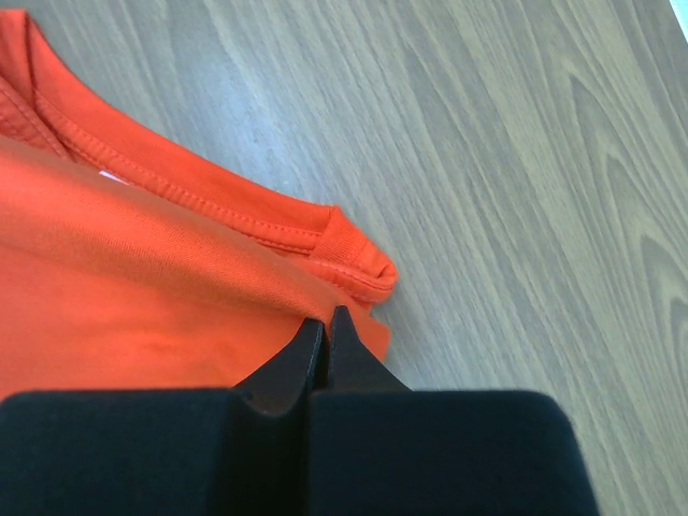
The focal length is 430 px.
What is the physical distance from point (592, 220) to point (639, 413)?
0.101 metres

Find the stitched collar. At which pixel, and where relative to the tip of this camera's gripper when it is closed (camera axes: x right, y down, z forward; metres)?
(269, 231), offset (-0.031, -0.033, 0.052)

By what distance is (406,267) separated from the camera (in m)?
0.211

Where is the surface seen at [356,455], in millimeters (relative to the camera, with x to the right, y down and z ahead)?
(1, 14, 30)

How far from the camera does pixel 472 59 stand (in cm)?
21.6

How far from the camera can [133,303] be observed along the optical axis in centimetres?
18.6

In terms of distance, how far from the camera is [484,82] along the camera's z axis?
0.216m

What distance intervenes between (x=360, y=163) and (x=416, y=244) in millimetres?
49

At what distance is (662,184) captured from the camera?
0.220 m

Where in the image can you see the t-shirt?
(129, 280)

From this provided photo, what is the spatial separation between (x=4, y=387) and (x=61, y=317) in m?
0.041

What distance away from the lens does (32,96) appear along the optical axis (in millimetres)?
197

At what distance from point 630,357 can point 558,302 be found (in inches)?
1.88

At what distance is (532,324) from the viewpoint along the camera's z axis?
8.41 inches

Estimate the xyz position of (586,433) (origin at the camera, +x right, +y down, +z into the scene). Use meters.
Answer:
(0.122, 0.088, 0.213)

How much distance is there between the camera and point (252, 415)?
0.041 meters
